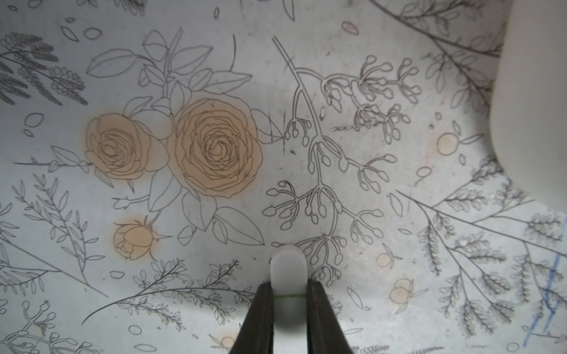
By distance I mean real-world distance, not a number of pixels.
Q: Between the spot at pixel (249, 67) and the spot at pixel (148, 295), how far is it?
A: Best guess: 0.109 metres.
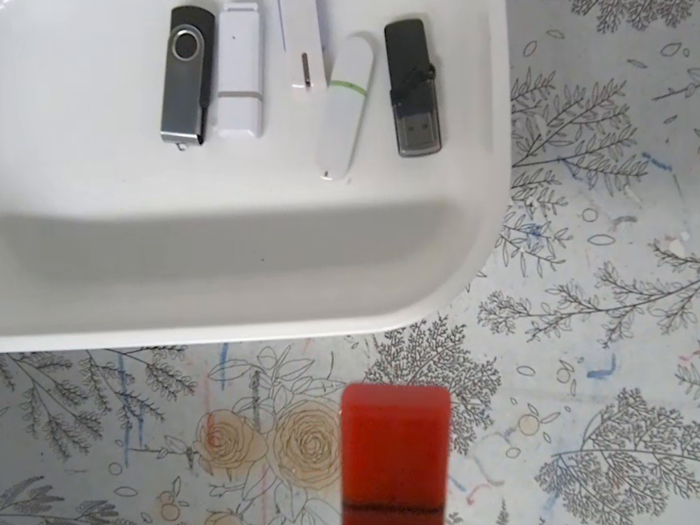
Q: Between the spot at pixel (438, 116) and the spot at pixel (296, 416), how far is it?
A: Best guess: 0.142 metres.
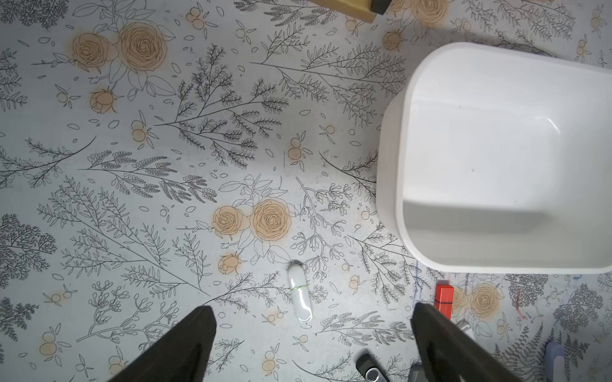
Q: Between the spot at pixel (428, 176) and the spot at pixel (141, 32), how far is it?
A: Best guess: 0.300 metres.
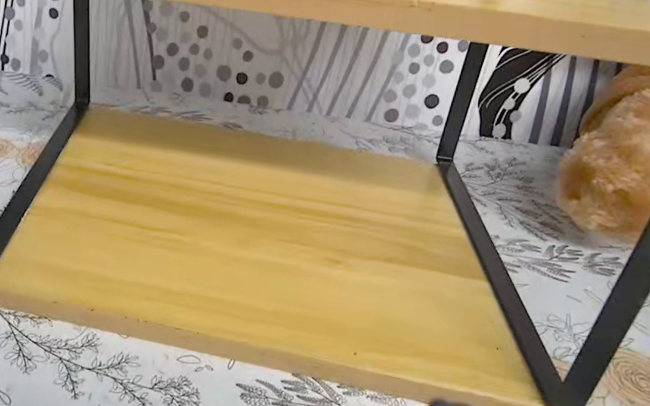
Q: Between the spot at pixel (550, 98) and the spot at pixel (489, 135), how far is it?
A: Best guess: 0.056 metres.
